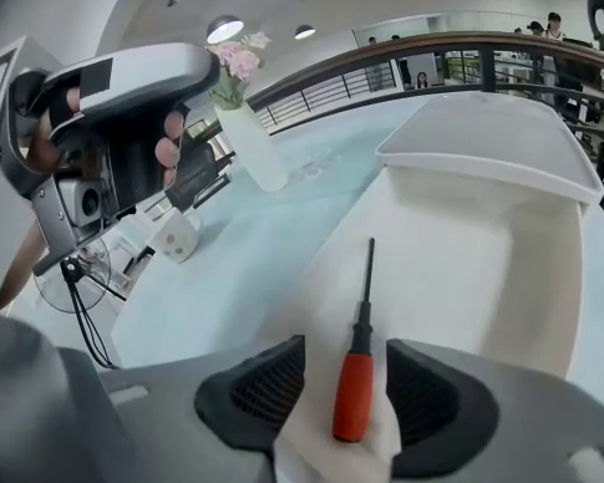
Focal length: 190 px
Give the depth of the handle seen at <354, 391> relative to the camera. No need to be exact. 10 cm
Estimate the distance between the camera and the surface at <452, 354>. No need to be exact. 6 cm
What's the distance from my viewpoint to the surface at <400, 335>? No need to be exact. 11 cm
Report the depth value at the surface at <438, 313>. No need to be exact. 11 cm
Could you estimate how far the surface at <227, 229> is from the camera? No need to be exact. 39 cm
